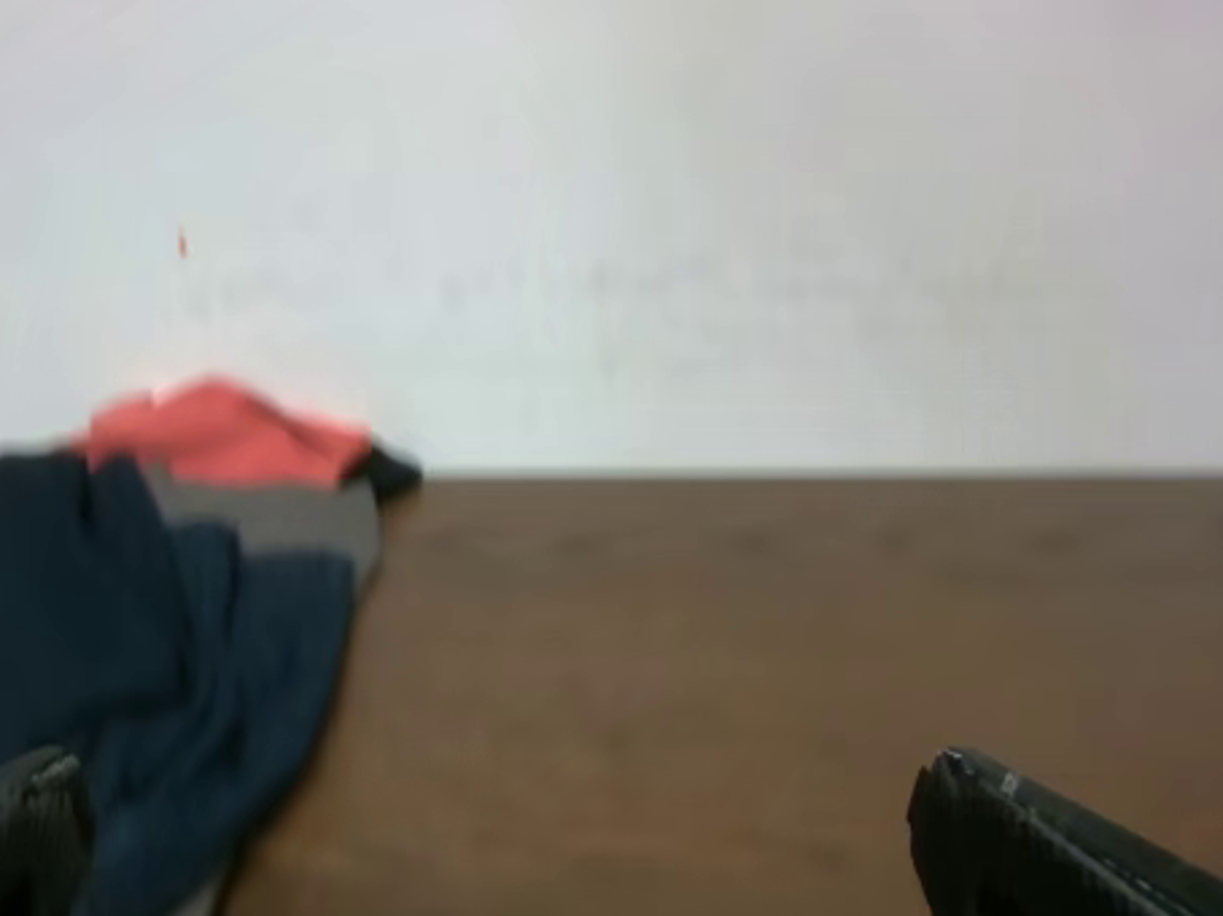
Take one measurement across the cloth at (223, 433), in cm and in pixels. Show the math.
True size ≈ 17.4 cm
Opposite edges: (101, 410), (361, 460)
Size in the image = √((361 - 101)² + (460 - 410)²) = 265 px
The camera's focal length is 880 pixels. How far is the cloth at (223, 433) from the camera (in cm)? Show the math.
Depth = focal length × true size / size in the image = 880 × 17.4 / 265 = 57.8 cm
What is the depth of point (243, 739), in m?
0.354
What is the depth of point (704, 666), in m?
0.448
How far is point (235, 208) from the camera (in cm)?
55.9
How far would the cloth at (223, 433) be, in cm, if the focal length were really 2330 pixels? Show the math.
Depth = focal length × true size / size in the image = 2330 × 17.4 / 265 = 153.0 cm
